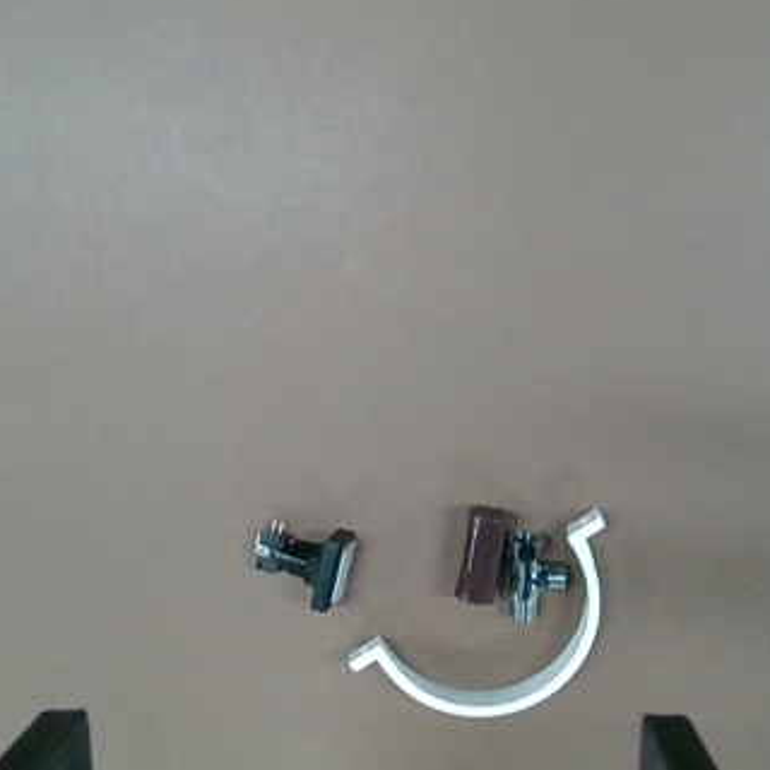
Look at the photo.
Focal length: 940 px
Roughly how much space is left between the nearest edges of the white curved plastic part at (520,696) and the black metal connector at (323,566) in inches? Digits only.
1.4
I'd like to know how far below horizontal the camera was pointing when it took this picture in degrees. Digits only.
81
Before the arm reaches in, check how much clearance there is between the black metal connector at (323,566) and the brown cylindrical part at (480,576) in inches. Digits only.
2.8
